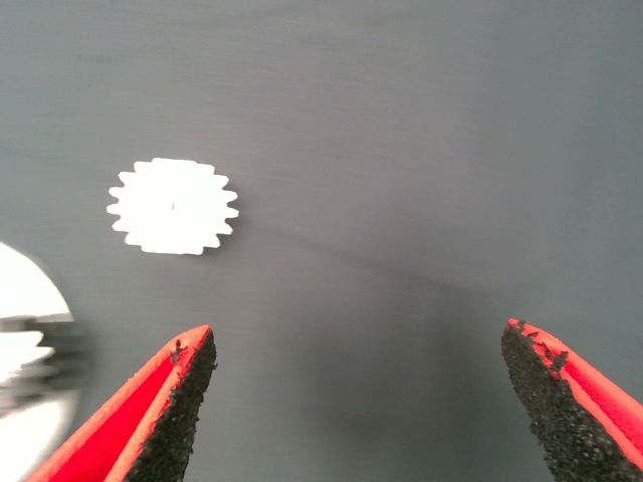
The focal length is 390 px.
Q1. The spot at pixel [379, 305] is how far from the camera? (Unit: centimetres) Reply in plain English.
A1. The spot at pixel [379, 305] is at a depth of 20 centimetres.

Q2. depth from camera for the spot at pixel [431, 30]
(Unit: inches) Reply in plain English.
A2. Seen from the camera, the spot at pixel [431, 30] lies at a depth of 8 inches.

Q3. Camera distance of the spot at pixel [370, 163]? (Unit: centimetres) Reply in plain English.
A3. Seen from the camera, the spot at pixel [370, 163] lies at a depth of 20 centimetres.

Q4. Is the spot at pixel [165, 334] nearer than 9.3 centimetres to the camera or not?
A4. No.

